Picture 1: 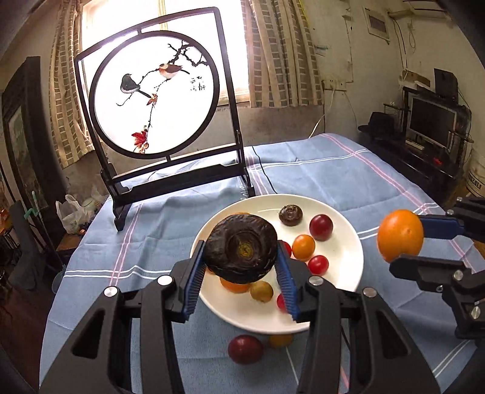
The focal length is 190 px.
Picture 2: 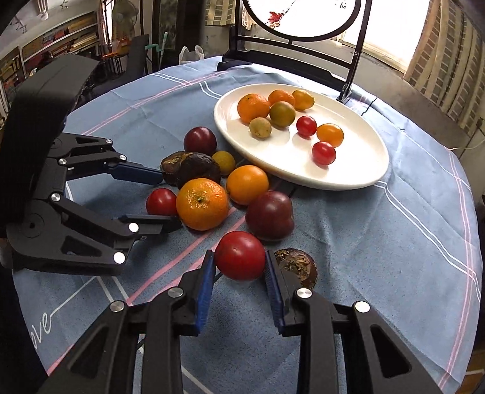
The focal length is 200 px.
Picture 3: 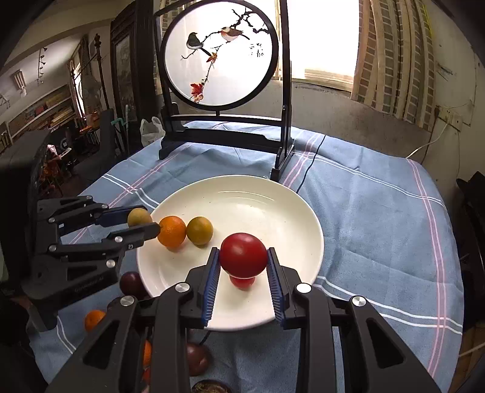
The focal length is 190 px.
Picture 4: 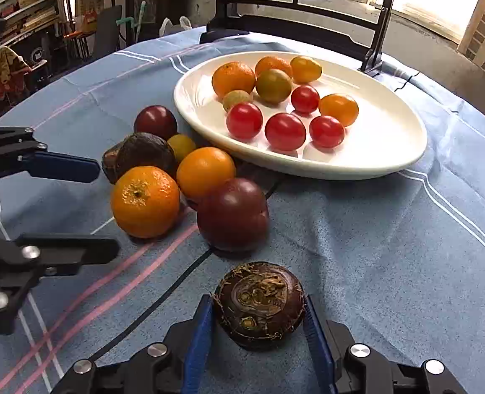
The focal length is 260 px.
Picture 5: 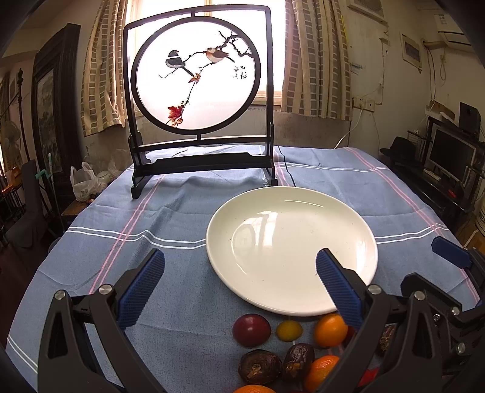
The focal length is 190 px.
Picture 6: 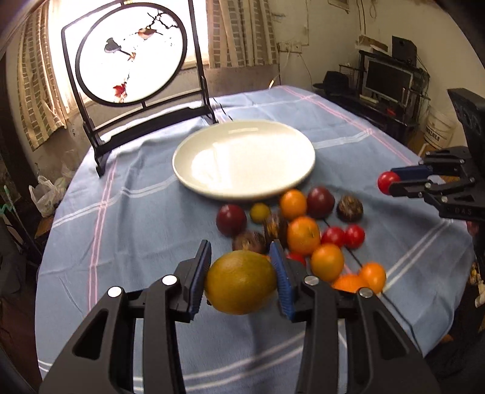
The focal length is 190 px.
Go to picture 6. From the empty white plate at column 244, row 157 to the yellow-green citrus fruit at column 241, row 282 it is 28.9 centimetres.
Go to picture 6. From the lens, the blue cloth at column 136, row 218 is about 26.5 centimetres away.
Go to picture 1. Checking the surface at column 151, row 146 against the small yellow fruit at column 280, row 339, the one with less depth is the small yellow fruit at column 280, row 339.
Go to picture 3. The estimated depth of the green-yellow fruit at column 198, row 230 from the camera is 24.4 centimetres.
